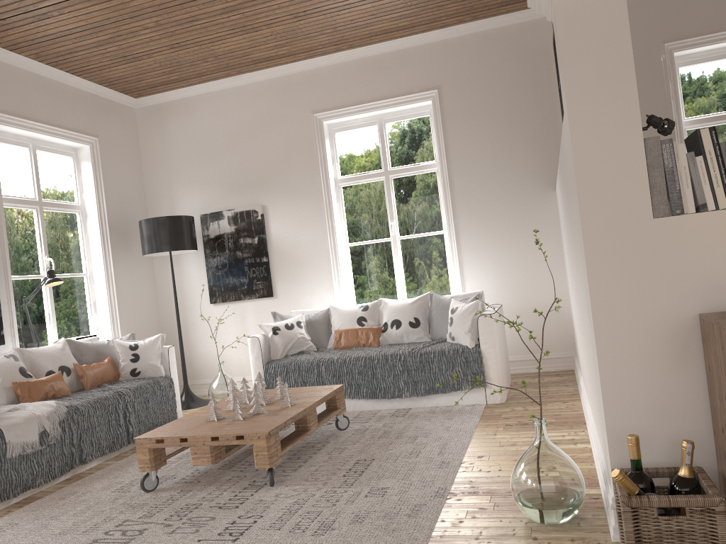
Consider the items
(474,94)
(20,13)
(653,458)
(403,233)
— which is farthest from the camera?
(403,233)

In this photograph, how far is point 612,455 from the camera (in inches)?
85.2

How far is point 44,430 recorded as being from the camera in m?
3.60

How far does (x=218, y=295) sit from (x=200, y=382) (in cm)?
92

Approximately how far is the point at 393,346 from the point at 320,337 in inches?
28.3

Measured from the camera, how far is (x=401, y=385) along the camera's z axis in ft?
15.0

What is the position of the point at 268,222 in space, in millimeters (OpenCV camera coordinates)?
(-926, -489, 6150)

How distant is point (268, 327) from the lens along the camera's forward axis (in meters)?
5.09

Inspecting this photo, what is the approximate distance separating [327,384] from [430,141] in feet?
8.29

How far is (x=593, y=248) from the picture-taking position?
2165mm

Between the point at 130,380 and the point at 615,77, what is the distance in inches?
155

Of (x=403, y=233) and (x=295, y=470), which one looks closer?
(x=295, y=470)

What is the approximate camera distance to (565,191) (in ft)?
10.5

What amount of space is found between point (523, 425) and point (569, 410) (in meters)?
0.42

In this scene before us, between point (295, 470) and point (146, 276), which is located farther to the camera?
point (146, 276)

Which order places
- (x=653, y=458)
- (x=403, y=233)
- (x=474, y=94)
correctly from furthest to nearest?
(x=403, y=233) > (x=474, y=94) > (x=653, y=458)

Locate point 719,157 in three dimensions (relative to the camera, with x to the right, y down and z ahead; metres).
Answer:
(1.17, -0.37, 2.06)

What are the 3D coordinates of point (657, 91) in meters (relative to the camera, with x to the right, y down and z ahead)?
(2.41, -1.48, 5.13)

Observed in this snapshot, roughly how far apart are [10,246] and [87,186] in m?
1.03

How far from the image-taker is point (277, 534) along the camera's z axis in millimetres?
2550

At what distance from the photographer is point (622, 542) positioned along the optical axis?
2060 mm

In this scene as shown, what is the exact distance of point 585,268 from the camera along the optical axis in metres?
2.24

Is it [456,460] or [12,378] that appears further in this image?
[12,378]
